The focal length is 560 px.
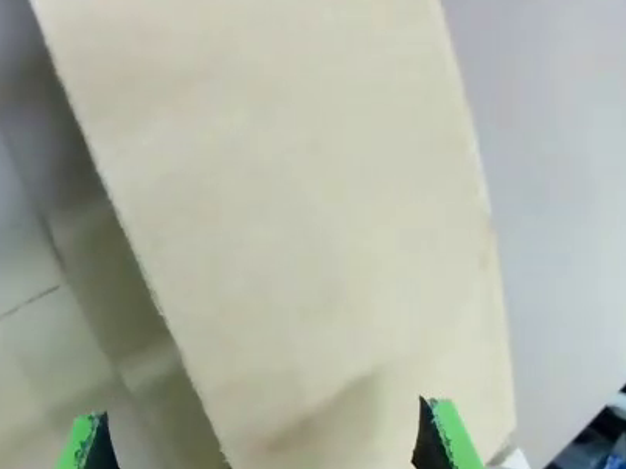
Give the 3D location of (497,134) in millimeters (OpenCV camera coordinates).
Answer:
(122, -67, 357)

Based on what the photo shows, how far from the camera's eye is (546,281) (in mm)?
412

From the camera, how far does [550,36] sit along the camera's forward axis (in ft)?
1.260

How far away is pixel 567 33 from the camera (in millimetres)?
398

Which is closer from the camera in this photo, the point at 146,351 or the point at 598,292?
the point at 146,351

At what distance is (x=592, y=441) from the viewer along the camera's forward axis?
5.360 ft

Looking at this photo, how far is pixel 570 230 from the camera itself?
425mm

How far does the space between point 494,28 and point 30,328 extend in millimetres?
323

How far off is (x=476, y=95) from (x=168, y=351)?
0.240 meters

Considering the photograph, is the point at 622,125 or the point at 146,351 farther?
the point at 622,125

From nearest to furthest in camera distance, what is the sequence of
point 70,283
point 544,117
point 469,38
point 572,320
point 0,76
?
point 0,76 < point 70,283 < point 469,38 < point 544,117 < point 572,320

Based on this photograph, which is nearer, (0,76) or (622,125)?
(0,76)

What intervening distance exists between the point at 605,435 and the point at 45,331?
191.1 cm

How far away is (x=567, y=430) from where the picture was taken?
1.583 feet

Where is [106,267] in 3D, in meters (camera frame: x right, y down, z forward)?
(-0.084, 0.013, 0.219)

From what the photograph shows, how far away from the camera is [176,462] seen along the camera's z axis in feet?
0.814

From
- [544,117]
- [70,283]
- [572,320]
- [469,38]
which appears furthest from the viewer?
[572,320]

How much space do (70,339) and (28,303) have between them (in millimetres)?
24

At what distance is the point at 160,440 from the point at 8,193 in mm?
131

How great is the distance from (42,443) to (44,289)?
0.068 m

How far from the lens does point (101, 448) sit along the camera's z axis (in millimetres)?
119

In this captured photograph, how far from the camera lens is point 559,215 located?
41.2 cm

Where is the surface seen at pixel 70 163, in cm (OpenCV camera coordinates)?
(-9.4, -2.9, 20.7)
